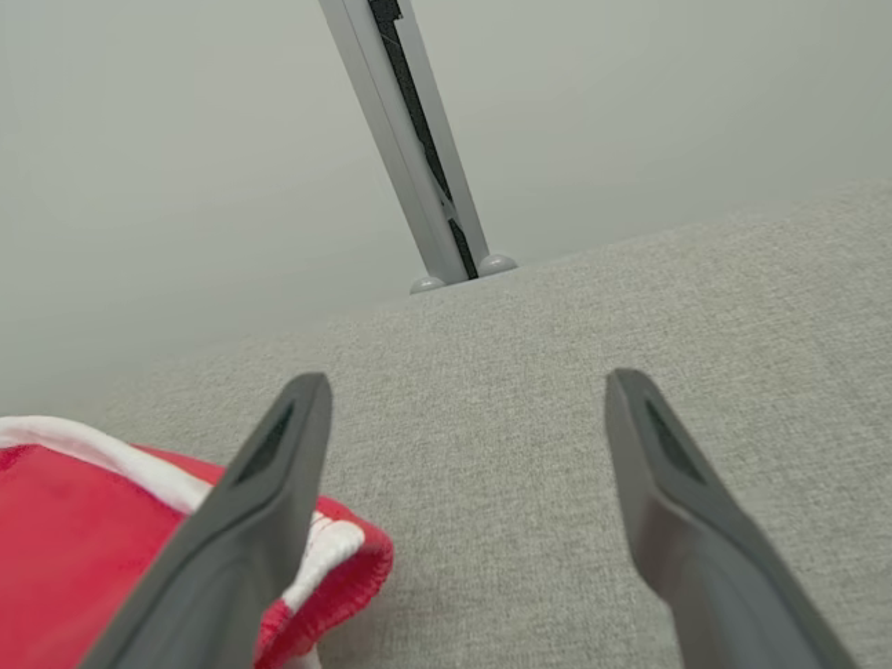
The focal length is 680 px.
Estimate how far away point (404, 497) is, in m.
0.223
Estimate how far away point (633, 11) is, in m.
0.548
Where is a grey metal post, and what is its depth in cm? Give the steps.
Pixel: (383, 55)
Endpoints: (333, 39), (414, 10)
Span in the image = √((414 - 333)² + (39 - 10)²) = 86 px
Physical span ≈ 7.1 cm
Distance from the camera = focal length × physical span / span in the image = 680 × 7.1 / 86 = 56.1 cm
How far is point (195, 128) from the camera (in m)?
0.604
